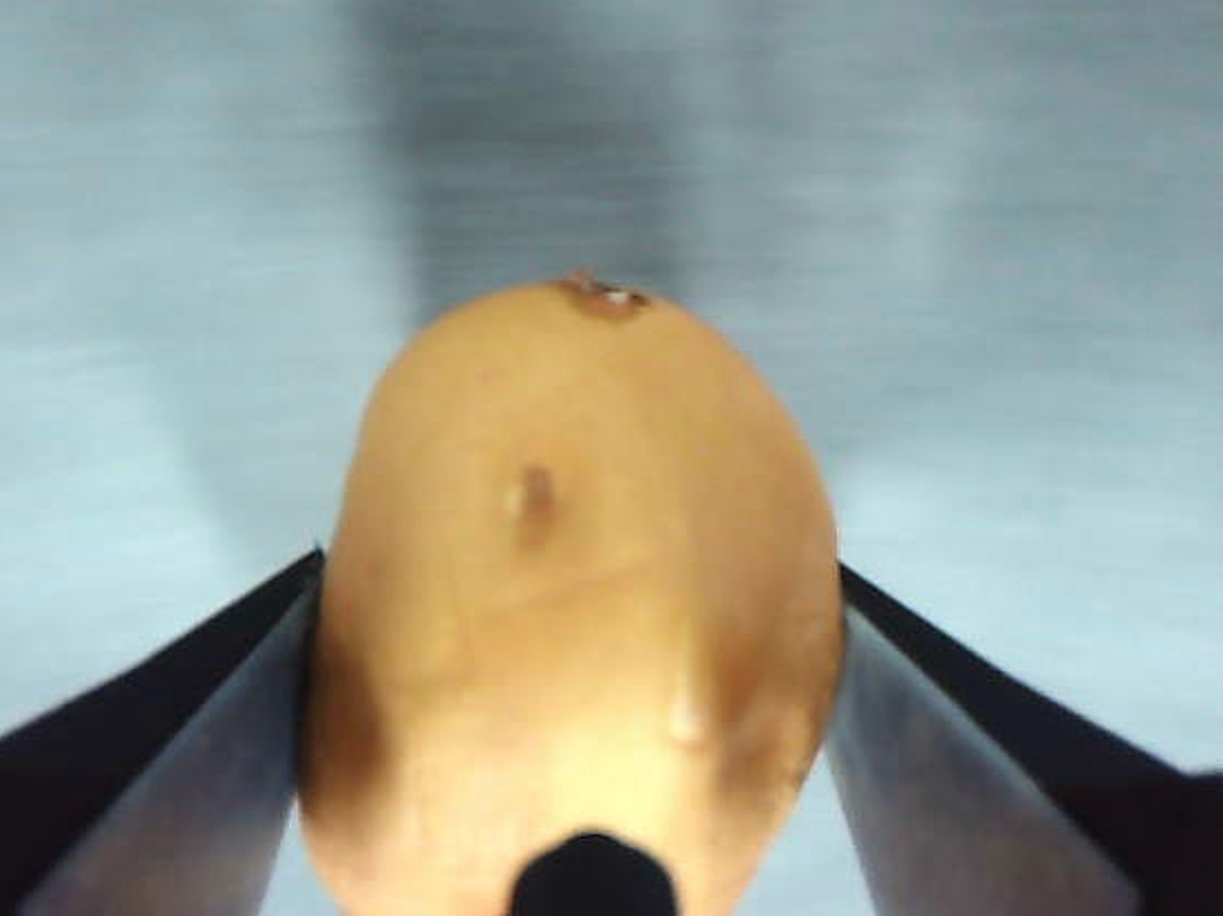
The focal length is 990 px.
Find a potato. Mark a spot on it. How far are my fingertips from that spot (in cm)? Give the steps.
Where the fingertips would meet: at (579, 574), depth ≈ 13.4 cm
Potato: at (579, 623), depth ≈ 8.3 cm
Ahead = object depth - fingertip depth = 8.3 - 13.4 = -5.1 cm
Right of the fingertips ≈ 0.0 cm
Down from the fingertips ≈ -0.6 cm
Straight-line distance = √(ahead² + right² + down²) = √((-5.1)² + 0.0² + (-0.6)²) = 5.1 cm
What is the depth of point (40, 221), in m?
0.15
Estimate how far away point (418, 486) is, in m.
0.09
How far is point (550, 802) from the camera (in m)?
0.08
